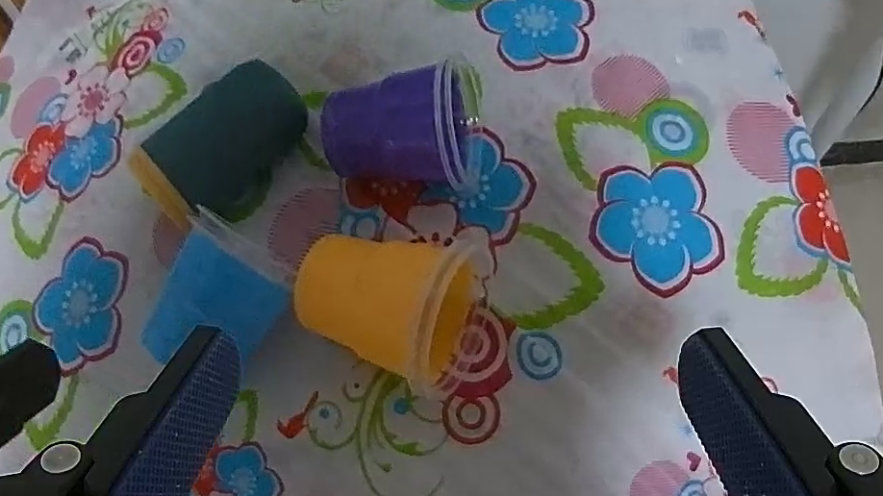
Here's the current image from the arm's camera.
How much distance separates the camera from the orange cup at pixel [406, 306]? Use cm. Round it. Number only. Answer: 25
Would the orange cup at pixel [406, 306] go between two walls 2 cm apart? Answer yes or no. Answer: no
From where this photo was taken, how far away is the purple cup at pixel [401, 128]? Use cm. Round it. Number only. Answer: 31
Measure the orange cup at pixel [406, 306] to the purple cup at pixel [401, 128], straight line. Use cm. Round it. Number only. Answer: 10
